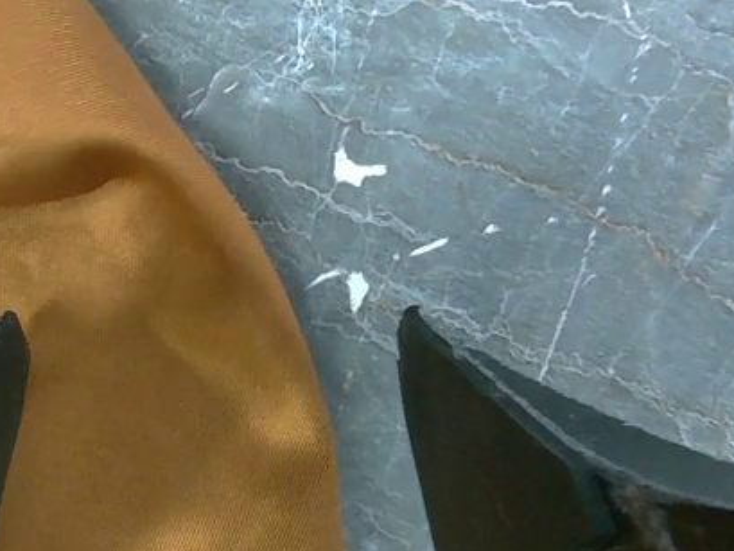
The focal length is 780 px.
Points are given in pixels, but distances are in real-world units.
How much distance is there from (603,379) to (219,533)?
0.087 metres

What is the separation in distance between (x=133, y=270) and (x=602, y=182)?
0.098 meters

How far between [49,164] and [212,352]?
0.051m

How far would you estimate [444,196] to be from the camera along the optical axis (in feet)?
0.544

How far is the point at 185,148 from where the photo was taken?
5.89 inches

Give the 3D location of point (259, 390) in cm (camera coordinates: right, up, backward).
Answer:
(-2.3, -2.4, -16.1)

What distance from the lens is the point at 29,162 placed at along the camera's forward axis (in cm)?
14.4

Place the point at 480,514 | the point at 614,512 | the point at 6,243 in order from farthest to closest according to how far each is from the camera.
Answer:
1. the point at 6,243
2. the point at 480,514
3. the point at 614,512

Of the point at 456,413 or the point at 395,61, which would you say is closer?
the point at 456,413

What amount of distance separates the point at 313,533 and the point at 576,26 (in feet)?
0.388

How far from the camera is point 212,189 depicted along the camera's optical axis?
150mm

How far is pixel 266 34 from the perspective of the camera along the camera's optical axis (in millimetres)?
157

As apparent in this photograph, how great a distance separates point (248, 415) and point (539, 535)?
83 millimetres

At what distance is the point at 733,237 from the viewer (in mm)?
175

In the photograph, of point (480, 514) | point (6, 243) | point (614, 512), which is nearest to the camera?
point (614, 512)

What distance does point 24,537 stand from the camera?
0.156 m

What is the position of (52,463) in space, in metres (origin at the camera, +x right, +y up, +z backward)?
(-0.066, -0.040, -0.157)

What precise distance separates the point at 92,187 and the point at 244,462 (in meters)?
0.066

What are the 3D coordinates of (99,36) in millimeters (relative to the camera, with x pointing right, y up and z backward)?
(-53, 48, -147)

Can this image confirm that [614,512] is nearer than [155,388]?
Yes

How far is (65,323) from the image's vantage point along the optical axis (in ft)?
0.506

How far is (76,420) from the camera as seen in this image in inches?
6.18

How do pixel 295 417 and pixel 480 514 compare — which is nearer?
pixel 480 514
